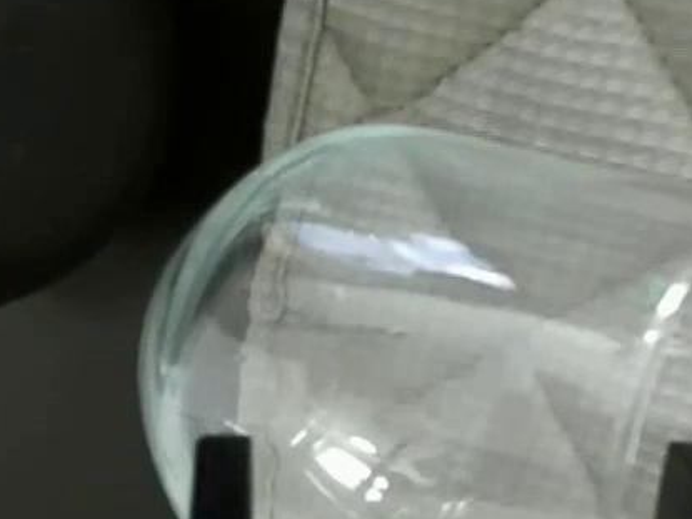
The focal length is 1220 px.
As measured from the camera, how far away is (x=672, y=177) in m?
0.237

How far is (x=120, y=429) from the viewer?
31.4 cm

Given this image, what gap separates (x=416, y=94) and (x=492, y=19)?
0.84 inches

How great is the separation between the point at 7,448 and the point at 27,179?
0.134 metres

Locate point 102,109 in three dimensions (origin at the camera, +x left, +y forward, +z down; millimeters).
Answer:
(48, 240, -29)

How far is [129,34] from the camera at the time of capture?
0.245 meters

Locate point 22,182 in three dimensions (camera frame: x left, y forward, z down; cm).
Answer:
(6.0, 22.4, -1.4)

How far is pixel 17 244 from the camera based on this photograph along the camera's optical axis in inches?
9.11

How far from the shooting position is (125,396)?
0.311 m

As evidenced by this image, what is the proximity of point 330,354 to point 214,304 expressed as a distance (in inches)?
0.93

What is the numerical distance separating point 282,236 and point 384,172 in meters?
0.021

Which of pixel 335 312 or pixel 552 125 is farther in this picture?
pixel 552 125

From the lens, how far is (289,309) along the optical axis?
220mm

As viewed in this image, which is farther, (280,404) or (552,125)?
(552,125)

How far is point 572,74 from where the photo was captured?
9.53 inches

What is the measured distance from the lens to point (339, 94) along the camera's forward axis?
0.265 meters

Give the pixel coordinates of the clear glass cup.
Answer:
(472, 291)
